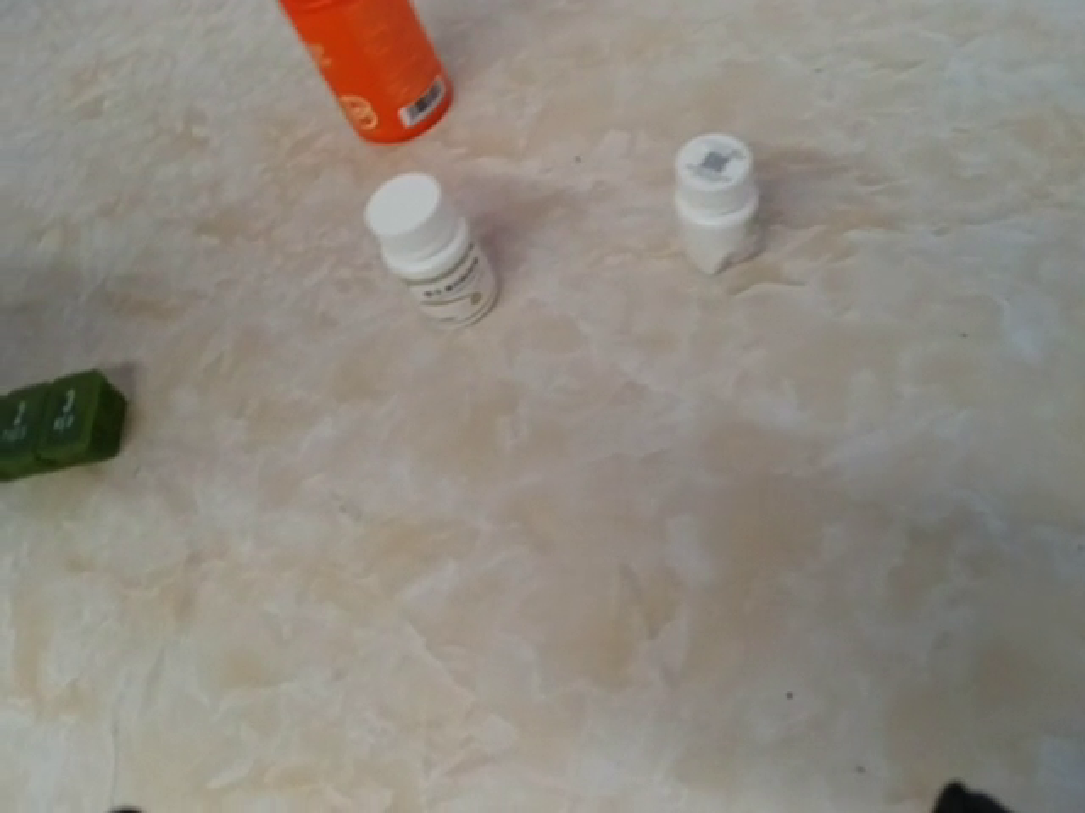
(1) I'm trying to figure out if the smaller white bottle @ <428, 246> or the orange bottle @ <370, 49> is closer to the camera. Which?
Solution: Going with the smaller white bottle.
